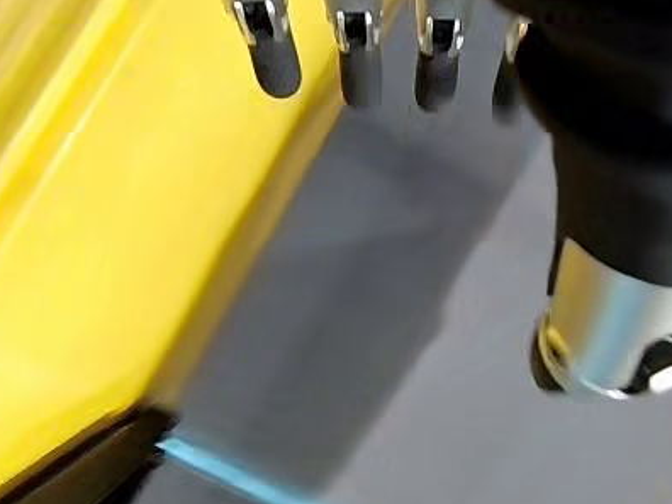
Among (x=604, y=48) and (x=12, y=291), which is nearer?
(x=604, y=48)

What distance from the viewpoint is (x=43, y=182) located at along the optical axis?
0.209 metres

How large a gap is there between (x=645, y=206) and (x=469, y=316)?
33.82 inches

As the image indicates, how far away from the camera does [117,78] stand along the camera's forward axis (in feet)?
0.698

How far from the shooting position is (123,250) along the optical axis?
291 mm

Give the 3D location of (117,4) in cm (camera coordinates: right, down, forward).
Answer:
(-7.3, -8.6, 19.0)

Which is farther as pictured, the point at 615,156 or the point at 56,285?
the point at 56,285

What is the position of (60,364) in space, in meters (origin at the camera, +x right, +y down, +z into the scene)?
(-0.126, 0.052, 0.271)

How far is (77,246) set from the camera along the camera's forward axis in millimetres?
252

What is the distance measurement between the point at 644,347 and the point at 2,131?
20.3 cm

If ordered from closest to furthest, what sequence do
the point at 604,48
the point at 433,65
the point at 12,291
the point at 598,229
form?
the point at 604,48 → the point at 598,229 → the point at 433,65 → the point at 12,291

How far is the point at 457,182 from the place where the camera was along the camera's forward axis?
895mm

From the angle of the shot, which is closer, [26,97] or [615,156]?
[615,156]

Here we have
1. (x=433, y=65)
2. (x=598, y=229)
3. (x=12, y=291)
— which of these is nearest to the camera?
(x=598, y=229)

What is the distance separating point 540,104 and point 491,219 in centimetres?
86.3

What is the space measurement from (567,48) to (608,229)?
32 millimetres

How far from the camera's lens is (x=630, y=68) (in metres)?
0.057

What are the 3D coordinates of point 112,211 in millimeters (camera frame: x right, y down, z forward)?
(-102, -20, 264)

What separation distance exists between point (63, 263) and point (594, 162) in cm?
23.6

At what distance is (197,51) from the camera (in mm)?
253

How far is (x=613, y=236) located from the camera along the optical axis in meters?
0.080

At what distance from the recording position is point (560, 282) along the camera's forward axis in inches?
4.31

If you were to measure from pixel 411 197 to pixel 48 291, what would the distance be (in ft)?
2.308
